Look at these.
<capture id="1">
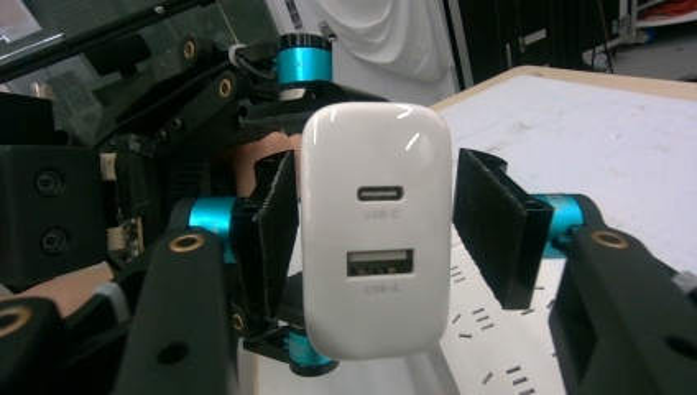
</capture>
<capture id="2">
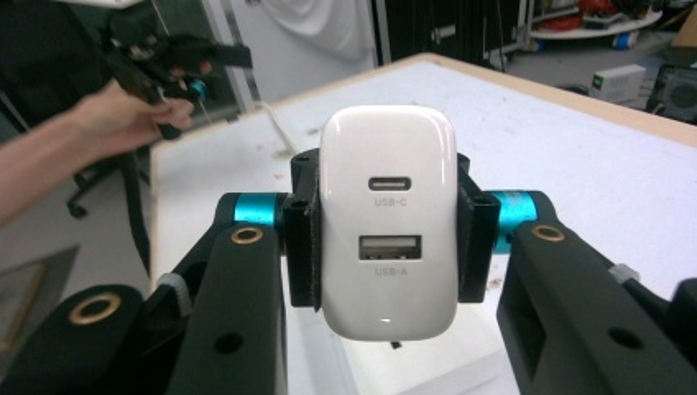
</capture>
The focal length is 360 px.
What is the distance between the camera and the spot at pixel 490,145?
In this image, the depth of the spot at pixel 490,145 is roughly 0.402 m.

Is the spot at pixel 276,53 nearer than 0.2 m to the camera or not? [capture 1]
Yes.

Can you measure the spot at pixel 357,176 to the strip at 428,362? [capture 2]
The Euclidean distance from the spot at pixel 357,176 to the strip at 428,362 measures 0.142 m.

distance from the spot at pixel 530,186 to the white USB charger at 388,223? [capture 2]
From the spot at pixel 530,186 to the white USB charger at 388,223 it is 0.294 m.

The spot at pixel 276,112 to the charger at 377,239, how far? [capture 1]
In the real scene, the spot at pixel 276,112 and the charger at 377,239 are separated by 0.048 m, point to point.

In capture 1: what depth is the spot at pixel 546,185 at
The camera sees the spot at pixel 546,185 at a depth of 0.346 m.

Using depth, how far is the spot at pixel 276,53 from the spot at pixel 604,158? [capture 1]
distance from the spot at pixel 276,53 to the spot at pixel 604,158 is roughly 0.366 m

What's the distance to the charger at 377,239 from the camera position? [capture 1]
The charger at 377,239 lies at roughly 0.063 m from the camera.

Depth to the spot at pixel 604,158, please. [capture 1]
The spot at pixel 604,158 lies at roughly 0.348 m from the camera.

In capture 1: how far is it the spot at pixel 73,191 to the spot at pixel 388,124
The real-world distance between the spot at pixel 73,191 and the spot at pixel 388,124 is approximately 0.110 m.

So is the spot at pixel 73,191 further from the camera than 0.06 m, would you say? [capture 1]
Yes.

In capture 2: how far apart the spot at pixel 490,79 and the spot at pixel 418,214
Measured point to point, the spot at pixel 490,79 and the spot at pixel 418,214 are 0.551 m apart.

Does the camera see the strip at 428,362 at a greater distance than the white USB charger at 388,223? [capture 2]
Yes.

